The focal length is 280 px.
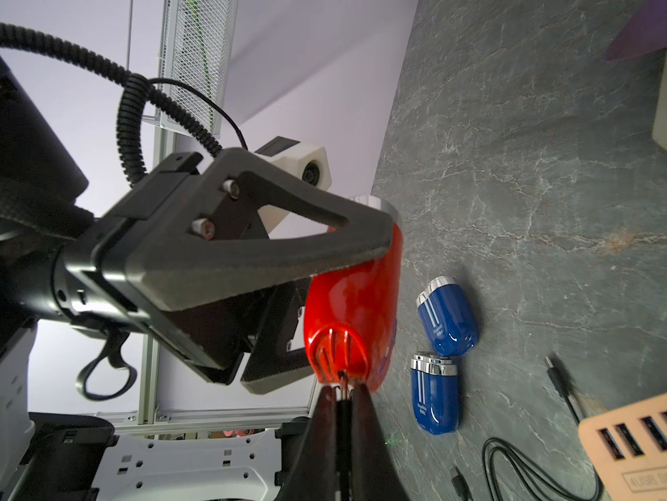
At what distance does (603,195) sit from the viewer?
0.185 metres

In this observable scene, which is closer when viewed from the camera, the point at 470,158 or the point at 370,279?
the point at 370,279

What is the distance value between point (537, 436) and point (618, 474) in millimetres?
72

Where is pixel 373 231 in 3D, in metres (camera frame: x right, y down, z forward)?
(0.015, -0.006, 0.101)

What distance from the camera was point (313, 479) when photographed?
0.207 feet

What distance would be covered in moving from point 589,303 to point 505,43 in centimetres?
25.2

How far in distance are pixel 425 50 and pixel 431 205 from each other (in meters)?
0.247

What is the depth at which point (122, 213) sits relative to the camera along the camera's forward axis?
4.15 inches

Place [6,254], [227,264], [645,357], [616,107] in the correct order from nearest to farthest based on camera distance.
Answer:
[227,264] < [6,254] < [645,357] < [616,107]

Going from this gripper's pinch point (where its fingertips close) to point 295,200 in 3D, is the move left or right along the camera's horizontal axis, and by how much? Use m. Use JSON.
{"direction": "left", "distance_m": 0.018}

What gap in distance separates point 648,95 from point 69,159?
334mm

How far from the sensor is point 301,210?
0.379ft

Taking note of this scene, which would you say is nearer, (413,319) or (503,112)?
(503,112)

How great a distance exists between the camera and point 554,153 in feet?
0.722

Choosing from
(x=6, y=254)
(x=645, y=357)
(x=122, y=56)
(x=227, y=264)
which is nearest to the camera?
(x=227, y=264)

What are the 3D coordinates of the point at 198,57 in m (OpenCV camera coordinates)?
(-0.200, -0.265, 0.412)

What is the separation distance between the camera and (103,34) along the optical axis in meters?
0.436

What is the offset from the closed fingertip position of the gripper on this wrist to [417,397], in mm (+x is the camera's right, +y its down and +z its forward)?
(85, 95, 199)

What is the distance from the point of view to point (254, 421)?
0.721 metres

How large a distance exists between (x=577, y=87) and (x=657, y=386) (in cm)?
19.5

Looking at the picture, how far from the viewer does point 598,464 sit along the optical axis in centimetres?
14.9

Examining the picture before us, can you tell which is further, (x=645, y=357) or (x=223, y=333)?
(x=645, y=357)

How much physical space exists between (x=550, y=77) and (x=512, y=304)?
0.598ft

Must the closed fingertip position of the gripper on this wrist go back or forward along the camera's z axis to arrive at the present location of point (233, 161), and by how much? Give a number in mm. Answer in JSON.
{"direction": "forward", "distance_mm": 18}

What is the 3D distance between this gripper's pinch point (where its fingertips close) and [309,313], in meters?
0.030

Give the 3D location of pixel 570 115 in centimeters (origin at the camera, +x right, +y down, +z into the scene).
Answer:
(18.5, -9.8, 21.1)

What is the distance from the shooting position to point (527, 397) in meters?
0.220
